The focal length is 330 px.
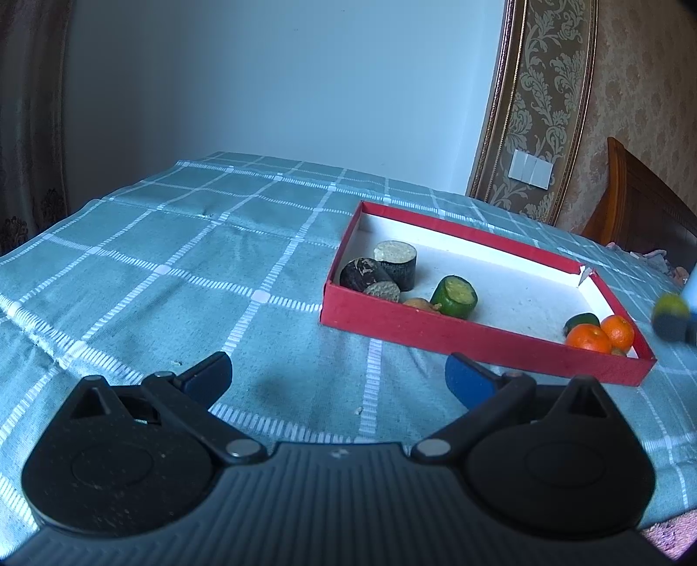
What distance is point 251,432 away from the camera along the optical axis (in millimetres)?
137

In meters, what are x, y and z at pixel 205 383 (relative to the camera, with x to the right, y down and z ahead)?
(-0.048, 0.039, 0.105)

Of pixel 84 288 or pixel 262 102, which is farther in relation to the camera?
pixel 262 102

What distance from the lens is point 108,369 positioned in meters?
0.143

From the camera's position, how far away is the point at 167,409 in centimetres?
7.1

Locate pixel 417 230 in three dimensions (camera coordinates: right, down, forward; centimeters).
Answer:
(8.7, -5.2, 35.5)

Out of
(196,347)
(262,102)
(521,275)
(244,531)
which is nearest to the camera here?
(244,531)

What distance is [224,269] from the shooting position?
0.256 m

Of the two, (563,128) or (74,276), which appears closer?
(74,276)

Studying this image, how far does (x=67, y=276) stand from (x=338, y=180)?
46.1 centimetres

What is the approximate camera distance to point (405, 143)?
820 mm

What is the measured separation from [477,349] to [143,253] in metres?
0.281

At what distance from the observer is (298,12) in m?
0.612

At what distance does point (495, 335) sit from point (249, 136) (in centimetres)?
77.9

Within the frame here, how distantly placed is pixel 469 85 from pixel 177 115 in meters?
0.800

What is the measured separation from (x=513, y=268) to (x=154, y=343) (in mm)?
370

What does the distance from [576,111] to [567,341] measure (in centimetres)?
95.8

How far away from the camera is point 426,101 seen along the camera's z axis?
0.762 meters

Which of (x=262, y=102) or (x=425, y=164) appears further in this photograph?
(x=425, y=164)

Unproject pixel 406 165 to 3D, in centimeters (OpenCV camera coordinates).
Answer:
(18.6, -30.7, 85.2)

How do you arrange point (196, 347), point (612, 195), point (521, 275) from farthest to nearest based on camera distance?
point (612, 195) → point (521, 275) → point (196, 347)

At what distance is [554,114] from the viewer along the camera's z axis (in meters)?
0.732

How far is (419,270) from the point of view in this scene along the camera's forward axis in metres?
0.304
